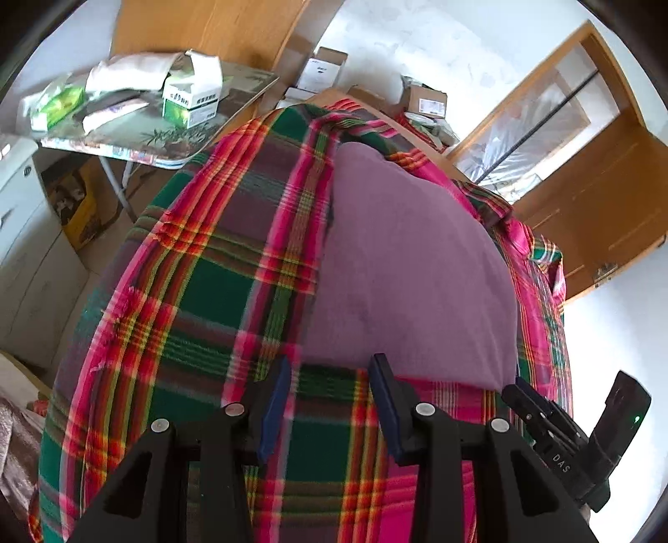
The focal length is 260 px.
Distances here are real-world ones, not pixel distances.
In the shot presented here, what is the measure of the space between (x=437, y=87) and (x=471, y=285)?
1.34 m

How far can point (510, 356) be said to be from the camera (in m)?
0.20

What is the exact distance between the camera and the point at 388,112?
1.08m

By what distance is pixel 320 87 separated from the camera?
3.057ft

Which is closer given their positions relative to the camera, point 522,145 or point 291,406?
point 291,406

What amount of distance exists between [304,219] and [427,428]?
0.17 metres

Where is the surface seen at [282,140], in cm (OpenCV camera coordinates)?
(-4.8, -14.8, 21.1)

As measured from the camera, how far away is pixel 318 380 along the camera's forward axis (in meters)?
0.15

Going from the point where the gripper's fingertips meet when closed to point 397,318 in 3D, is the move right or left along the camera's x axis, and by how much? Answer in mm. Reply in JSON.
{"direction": "right", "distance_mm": 37}

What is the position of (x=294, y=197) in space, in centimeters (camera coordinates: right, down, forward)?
(-3.1, -7.9, 19.8)

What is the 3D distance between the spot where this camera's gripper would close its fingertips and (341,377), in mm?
29

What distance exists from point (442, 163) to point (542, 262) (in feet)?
1.07

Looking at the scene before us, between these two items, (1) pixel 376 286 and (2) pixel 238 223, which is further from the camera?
(2) pixel 238 223

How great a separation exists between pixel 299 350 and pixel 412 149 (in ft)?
1.14

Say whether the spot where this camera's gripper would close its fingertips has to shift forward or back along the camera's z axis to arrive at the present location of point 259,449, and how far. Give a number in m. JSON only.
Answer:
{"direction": "back", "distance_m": 0.066}

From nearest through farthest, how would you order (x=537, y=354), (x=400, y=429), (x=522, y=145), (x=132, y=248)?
(x=400, y=429) < (x=132, y=248) < (x=537, y=354) < (x=522, y=145)

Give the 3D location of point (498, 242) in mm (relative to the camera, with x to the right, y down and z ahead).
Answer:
(298, -91, 383)

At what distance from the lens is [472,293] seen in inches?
7.56

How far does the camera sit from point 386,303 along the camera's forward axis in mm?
141

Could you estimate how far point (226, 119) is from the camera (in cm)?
39.3

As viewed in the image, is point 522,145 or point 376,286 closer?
point 376,286

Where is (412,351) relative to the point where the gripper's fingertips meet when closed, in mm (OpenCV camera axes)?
(47, -1, 10)

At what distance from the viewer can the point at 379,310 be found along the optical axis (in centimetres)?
13.8

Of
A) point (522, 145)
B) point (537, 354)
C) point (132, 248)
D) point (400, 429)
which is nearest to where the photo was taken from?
point (400, 429)

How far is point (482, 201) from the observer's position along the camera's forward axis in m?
0.35

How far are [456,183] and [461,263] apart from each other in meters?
0.26

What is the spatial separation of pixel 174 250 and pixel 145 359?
2.63 inches
